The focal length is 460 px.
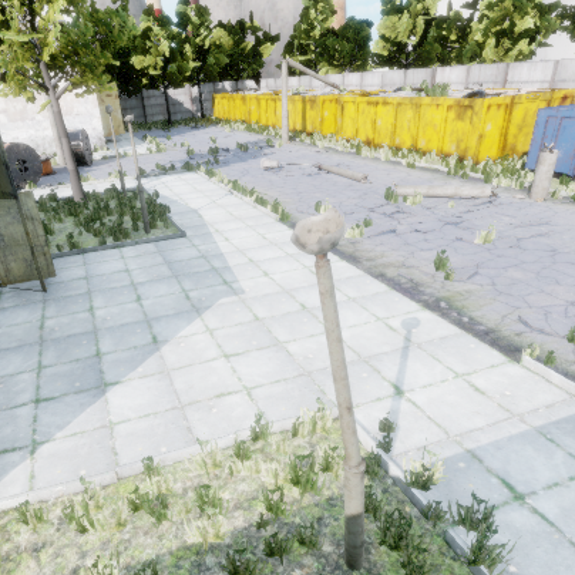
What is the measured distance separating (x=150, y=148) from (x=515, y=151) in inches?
850

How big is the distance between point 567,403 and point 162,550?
18.0 ft

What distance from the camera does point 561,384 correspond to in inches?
262

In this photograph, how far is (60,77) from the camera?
16271mm

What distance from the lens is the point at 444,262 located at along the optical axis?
10543mm

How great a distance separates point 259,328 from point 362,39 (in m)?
44.1

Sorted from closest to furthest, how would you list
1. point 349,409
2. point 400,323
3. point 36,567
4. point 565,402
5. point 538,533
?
point 349,409
point 36,567
point 538,533
point 565,402
point 400,323

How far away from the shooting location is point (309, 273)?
10.7 meters

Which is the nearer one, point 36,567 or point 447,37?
point 36,567

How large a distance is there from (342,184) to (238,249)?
8.42 meters

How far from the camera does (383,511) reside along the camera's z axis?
4646 mm

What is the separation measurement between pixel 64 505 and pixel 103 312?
531 centimetres

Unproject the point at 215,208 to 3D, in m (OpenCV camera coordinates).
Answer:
(-2.68, -2.78, 16.67)

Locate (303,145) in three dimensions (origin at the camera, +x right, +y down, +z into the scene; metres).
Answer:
(0.83, -8.82, 30.46)

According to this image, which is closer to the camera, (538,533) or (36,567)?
(36,567)

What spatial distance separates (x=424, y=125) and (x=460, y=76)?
386 inches

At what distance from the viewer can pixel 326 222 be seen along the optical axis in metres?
2.78

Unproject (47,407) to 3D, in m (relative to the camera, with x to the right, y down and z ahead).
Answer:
(-3.55, 1.77, 6.21)

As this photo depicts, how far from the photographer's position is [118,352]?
7.63 metres

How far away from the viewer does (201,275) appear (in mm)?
10825

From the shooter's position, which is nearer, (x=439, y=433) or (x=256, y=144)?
(x=439, y=433)

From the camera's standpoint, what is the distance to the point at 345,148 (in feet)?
90.0

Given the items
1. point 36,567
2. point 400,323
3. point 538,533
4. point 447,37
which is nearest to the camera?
point 36,567
